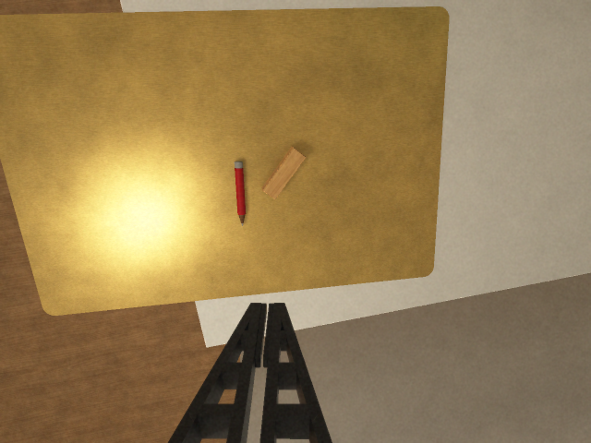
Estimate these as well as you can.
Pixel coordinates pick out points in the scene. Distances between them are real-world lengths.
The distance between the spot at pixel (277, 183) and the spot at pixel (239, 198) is 5.4 centimeters.
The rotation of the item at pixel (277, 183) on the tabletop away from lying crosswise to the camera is 53 deg.
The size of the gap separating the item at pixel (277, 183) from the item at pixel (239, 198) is 2.3 centimeters.
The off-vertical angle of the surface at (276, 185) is 90 deg.
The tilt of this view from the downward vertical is 17 deg.
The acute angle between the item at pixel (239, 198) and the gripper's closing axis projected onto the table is 89 deg.
